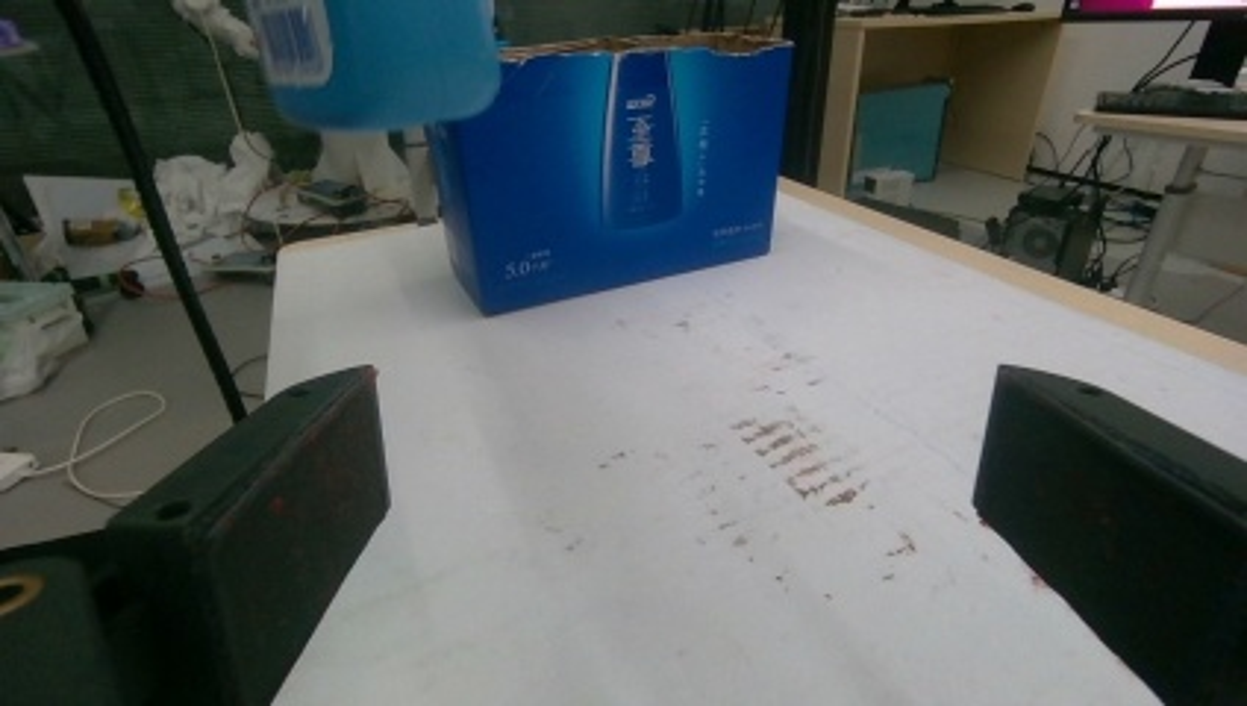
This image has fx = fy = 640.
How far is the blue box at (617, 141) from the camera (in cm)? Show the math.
Physical size ≈ 18.8 cm
Endpoints: (601, 43), (641, 278)
Apparent size = √((641 - 601)² + (278 - 43)²) = 238 px
Distance from the camera = focal length · physical size / apparent size = 640 · 18.8 / 238 = 50.6 cm
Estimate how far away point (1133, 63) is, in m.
2.22
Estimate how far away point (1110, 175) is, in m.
2.20
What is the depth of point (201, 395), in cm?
207.2
